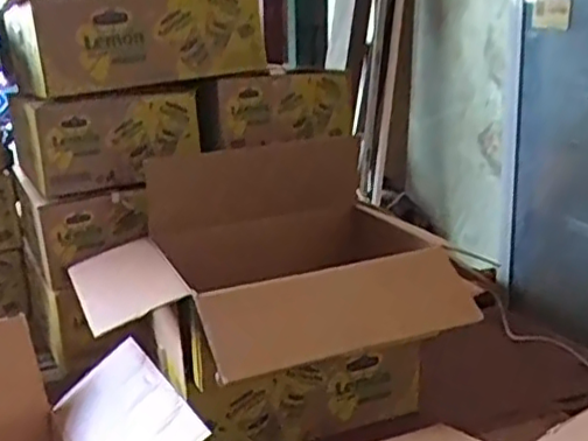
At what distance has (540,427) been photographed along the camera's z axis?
983mm

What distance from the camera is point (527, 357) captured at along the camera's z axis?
3.785 feet

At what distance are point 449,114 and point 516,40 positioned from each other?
0.87 m

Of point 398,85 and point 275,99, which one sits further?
point 398,85

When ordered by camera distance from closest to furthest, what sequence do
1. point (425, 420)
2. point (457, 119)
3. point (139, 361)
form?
point (139, 361)
point (425, 420)
point (457, 119)

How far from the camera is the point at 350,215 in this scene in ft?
3.67

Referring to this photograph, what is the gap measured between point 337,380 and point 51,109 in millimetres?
541

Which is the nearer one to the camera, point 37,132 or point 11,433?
point 11,433

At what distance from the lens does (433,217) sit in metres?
2.44

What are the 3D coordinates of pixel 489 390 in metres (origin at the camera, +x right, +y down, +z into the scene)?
(0.299, 0.260, 1.100)

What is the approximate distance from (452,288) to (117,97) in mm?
532

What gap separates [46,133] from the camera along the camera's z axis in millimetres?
1002

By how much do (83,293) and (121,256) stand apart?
0.250 feet

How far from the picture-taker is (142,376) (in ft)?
2.57

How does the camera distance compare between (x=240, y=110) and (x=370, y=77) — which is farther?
(x=370, y=77)

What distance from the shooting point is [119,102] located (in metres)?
1.03

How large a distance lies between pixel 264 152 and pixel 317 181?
0.10 m

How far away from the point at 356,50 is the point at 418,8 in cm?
22.1

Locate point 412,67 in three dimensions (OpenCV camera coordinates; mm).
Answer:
(365, -472, 2223)

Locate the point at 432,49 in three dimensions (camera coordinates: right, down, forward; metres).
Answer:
(0.413, -0.510, 2.155)

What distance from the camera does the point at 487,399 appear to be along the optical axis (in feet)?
3.61

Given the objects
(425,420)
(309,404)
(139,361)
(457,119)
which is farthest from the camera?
(457,119)

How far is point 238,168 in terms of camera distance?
1145mm
